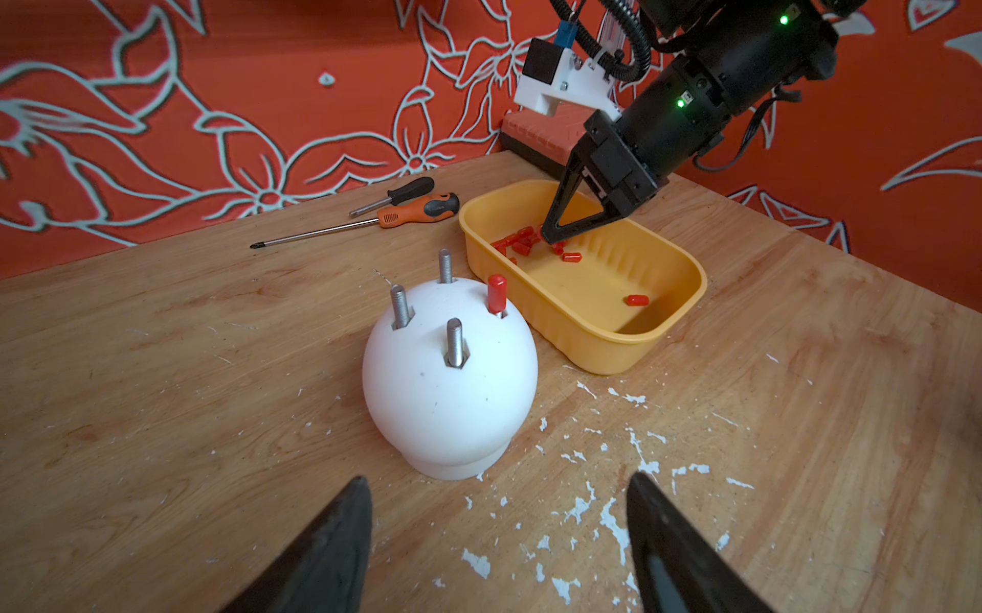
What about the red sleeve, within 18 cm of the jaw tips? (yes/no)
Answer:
yes
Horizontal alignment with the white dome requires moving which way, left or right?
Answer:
left
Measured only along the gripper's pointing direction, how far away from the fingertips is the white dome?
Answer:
about 8.1 cm
